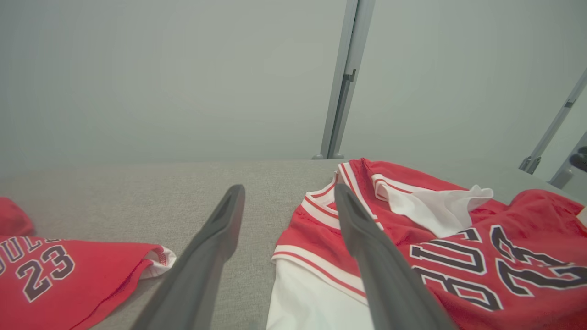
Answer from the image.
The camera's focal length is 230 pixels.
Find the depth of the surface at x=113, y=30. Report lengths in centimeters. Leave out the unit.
43.6
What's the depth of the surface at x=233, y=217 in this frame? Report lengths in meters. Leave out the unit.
0.084
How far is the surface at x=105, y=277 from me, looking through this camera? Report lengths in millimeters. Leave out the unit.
161
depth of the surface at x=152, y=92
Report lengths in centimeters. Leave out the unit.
51.3
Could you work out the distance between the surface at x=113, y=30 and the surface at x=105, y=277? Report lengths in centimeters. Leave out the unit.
49.2
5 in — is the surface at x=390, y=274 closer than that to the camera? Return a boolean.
True
